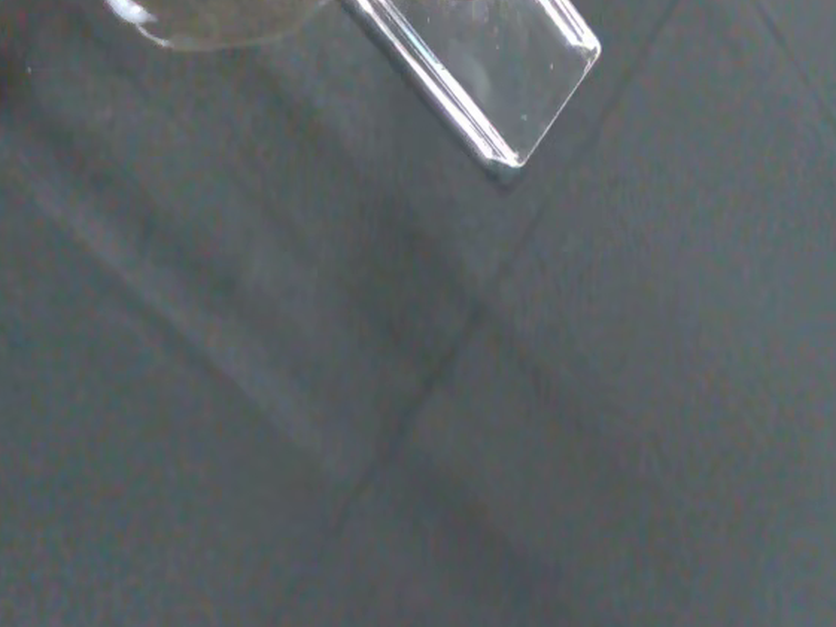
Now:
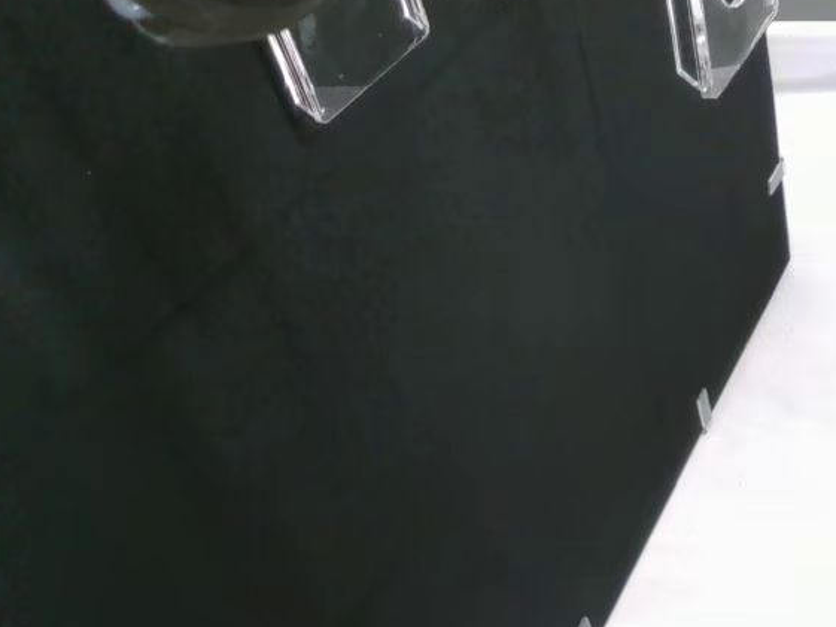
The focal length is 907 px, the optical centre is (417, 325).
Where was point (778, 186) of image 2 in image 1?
out of view
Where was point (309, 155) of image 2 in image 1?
[514, 202]
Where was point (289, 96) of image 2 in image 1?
[480, 152]
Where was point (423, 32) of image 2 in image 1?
[595, 51]
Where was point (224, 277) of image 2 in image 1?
[464, 342]
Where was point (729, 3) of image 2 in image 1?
out of view
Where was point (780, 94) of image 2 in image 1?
out of view
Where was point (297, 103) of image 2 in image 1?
[489, 156]
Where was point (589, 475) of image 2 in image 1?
out of view
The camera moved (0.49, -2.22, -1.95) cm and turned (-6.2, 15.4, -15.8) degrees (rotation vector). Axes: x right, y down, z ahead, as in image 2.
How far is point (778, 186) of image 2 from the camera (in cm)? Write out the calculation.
Same point in image 1: out of view, so can't triangulate
Depth ≈ 98.2 cm
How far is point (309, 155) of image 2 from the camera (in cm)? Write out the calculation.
Same point in image 1: (514, 202)
Lens distortion: small
Corrected for the turn = (514, 202) rotated by (6.2, -15.4, 15.8) degrees = (316, 98)
Disparity in y = 98 - 155 = -57 px
Pixels from centre = 98 - 325 = -227 px
Depth = (focal length × move down - pixels from centre × move ahead) / disparity = (907 × (-2.22) - (-227) × (-1.95)) / (-57) = (-2013.54 - 442.65) / (-57) = -2456.19 / (-57) = 43.1 cm
